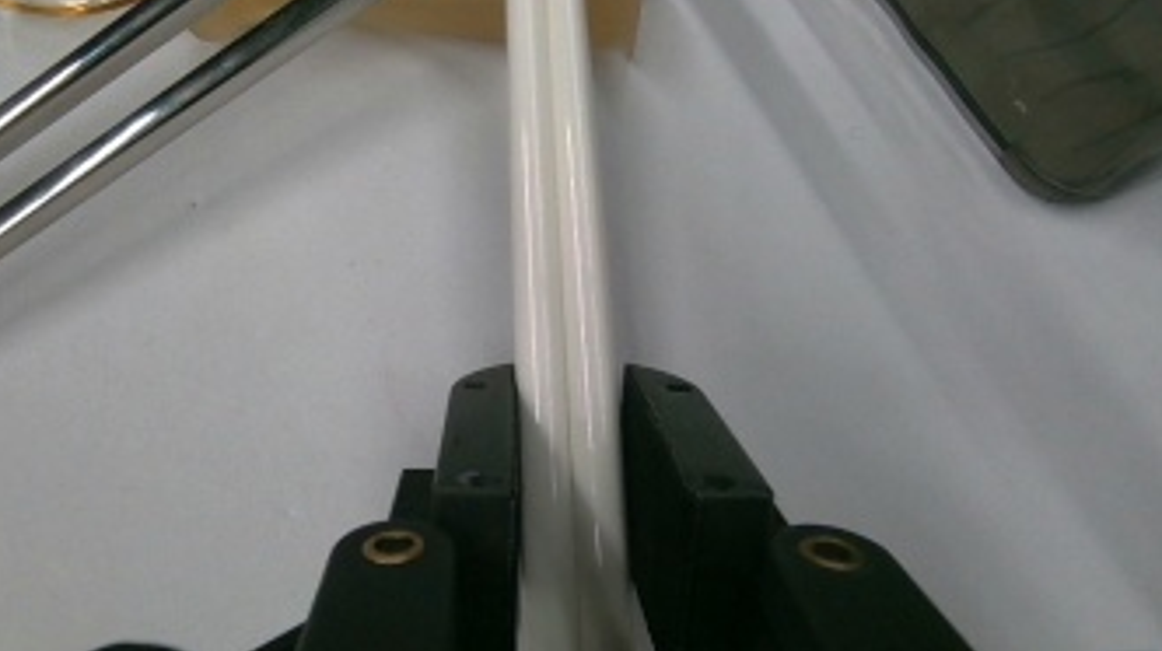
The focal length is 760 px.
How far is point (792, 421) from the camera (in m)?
0.114
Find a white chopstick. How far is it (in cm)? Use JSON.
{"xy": [551, 309], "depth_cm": 9.7}
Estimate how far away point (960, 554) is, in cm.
10.7
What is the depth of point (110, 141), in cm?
11.7
